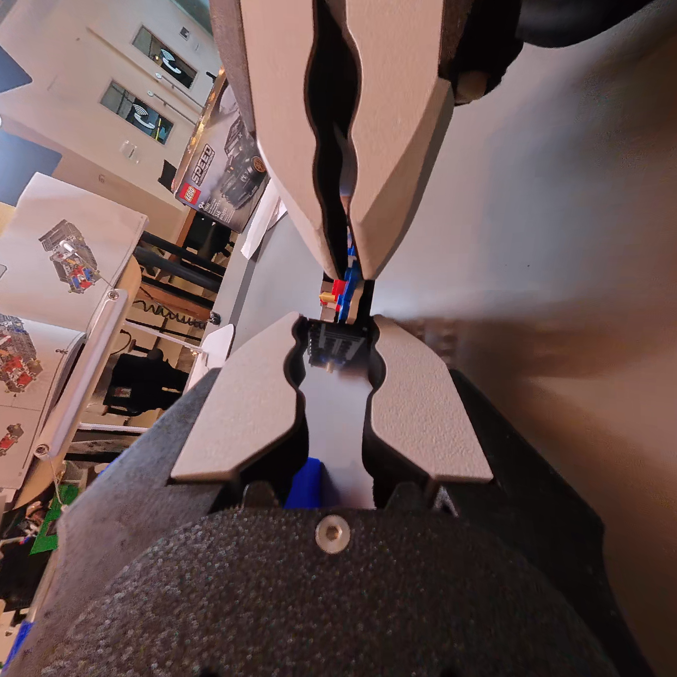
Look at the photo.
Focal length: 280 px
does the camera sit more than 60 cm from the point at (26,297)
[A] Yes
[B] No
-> [B] No
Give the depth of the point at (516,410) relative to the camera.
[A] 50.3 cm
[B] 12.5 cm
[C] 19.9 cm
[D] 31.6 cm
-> [B] 12.5 cm
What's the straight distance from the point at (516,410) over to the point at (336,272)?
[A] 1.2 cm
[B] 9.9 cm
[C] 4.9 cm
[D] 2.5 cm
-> [B] 9.9 cm
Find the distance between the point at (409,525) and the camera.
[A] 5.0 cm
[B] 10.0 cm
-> [A] 5.0 cm
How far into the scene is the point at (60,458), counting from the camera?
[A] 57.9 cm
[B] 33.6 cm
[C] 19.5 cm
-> [B] 33.6 cm
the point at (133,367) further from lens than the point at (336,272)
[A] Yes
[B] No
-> [A] Yes
